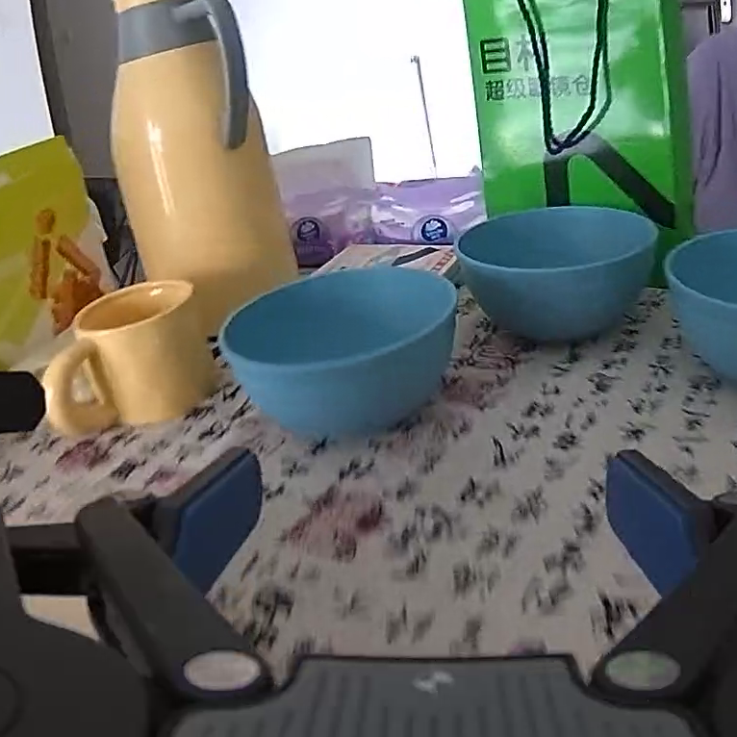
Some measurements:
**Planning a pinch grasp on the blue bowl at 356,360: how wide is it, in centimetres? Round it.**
13 cm

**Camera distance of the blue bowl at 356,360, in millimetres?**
371 mm

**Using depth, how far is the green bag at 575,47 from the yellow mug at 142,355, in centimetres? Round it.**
40 cm

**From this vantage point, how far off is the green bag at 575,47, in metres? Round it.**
0.55 m

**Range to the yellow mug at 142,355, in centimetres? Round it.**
46 cm

